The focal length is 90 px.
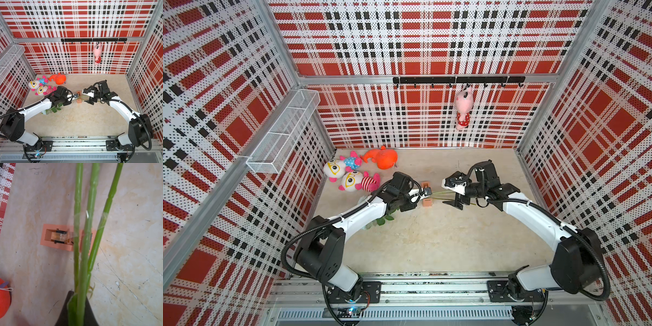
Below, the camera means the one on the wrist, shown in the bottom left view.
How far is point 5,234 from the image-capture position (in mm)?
342

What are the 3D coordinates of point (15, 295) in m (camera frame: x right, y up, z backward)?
(-0.215, -0.157, -0.287)

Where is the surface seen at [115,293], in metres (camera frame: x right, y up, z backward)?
(0.064, -0.087, -0.180)

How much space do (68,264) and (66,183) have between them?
0.669ft

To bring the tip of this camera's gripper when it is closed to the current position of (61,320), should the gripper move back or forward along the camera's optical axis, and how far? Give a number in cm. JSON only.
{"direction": "back", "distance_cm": 3.7}

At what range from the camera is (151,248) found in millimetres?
165

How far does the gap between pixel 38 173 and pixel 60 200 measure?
0.467 ft

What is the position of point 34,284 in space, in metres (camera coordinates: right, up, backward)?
(-0.139, -0.109, -0.262)

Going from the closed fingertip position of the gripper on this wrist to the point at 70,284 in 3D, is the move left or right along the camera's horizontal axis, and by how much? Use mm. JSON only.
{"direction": "left", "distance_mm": 22}

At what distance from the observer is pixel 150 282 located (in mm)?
162

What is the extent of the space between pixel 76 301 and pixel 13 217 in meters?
0.389

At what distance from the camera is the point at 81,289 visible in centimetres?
7.4

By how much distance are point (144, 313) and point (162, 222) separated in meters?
0.147

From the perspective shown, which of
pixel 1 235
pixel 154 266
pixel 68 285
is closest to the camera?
pixel 154 266

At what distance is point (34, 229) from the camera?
0.280 metres

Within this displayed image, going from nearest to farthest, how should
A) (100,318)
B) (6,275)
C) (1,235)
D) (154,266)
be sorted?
(154,266), (100,318), (6,275), (1,235)

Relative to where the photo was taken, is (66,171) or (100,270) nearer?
(100,270)

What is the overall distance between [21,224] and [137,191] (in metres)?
0.343

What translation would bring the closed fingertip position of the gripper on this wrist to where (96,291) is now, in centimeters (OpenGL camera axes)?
(3.5, -4.3, -9.8)

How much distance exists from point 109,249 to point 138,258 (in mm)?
50

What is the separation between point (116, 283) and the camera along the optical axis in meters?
0.181

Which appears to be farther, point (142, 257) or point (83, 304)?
point (142, 257)

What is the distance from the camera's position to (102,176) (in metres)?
0.210

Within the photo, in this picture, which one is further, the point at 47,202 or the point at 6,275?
the point at 6,275

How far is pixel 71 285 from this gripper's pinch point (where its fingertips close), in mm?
129

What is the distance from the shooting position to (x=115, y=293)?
0.180m

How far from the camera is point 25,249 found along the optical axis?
0.948ft
